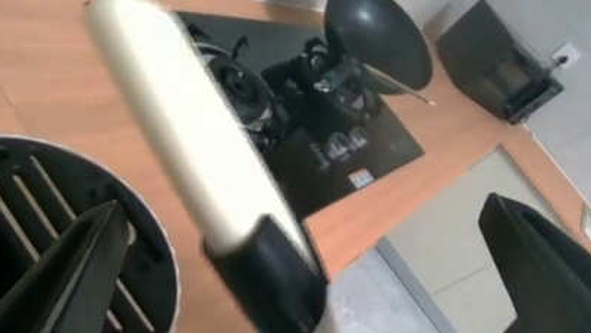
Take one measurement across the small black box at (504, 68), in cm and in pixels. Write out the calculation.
Actual span ~ 43.9 cm
Opposite edges: (449, 28), (549, 100)
Span in pixels = sqrt((549 - 449)**2 + (100 - 28)**2) = 123 px
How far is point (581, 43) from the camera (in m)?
1.633
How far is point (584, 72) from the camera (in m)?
1.649
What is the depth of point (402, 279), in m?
2.107
